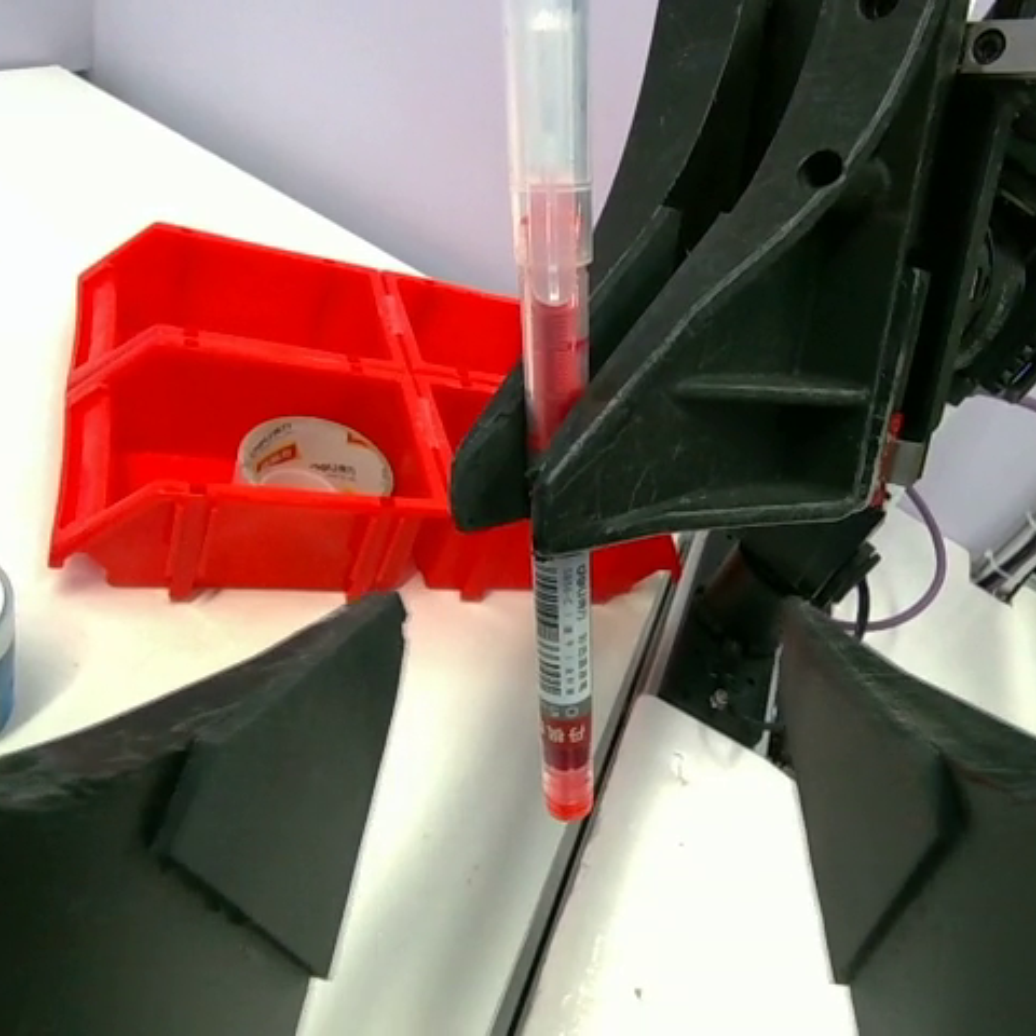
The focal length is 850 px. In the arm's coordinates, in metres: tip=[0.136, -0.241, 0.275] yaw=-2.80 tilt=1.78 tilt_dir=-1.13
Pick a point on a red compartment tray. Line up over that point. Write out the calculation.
Red compartment tray: pixel (167, 512)
Going straight down, the gripper lands at: (584, 620)
Error right in the image ≈ -0.130 m
Error up in the image ≈ 0.197 m
Image right, in the arm's axes = (cos(yaw), sin(yaw)) = (cos(-2.80), sin(-2.80)) = (-0.942, -0.335)
Image up, in the arm's axes = (-sin(yaw), cos(yaw)) = (0.335, -0.942)
Move = error right × image right + error up × image up = -0.130 × (-0.942, -0.335) + 0.197 × (0.335, -0.942) = (0.188, -0.142) m
New position = tip + move = (0.136, -0.241) + (0.188, -0.142) = (0.324, -0.383) m
Distance to move = √(0.188² + (-0.142)²) = 0.236 m
Already lined up (within 0.02 m)? 0.236 ≥ 0.02, so no
